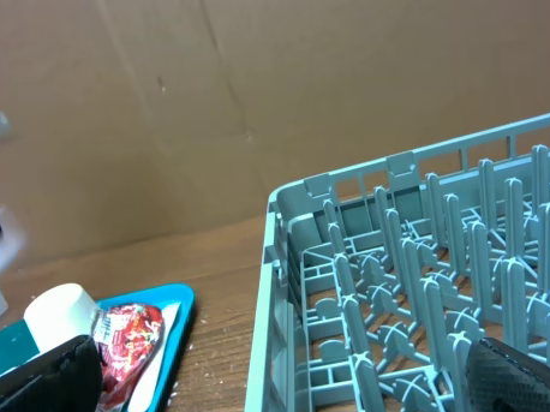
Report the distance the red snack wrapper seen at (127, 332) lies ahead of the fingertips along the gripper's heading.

23.3 cm

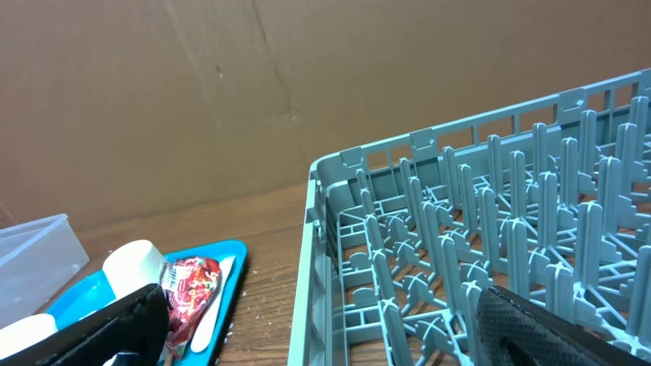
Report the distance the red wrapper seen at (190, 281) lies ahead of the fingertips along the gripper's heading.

23.3 cm

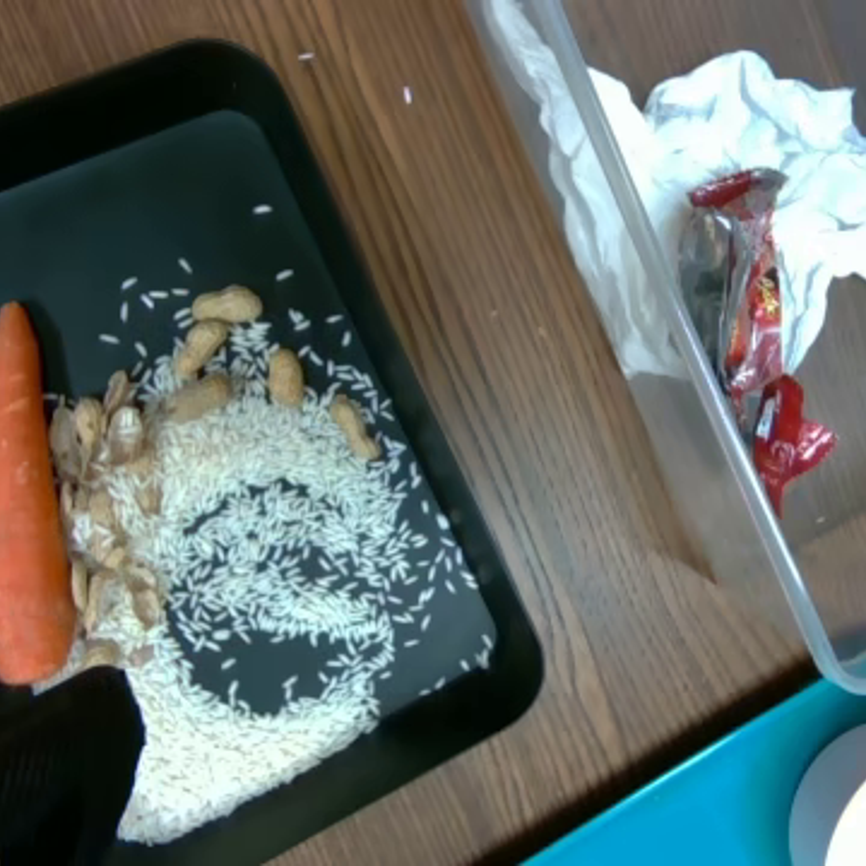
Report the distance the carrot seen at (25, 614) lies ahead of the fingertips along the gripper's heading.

14.3 cm

